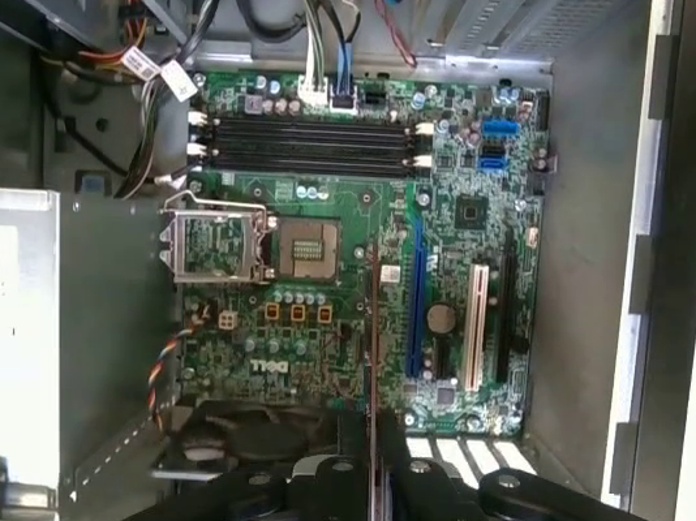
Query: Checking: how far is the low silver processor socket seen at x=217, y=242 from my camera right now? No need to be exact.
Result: Around 14 inches
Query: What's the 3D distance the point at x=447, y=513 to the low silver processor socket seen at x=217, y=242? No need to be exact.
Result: Around 11 inches
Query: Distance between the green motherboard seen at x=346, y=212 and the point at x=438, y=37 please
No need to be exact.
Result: Around 5 inches
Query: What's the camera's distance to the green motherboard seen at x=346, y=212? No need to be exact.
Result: Around 14 inches
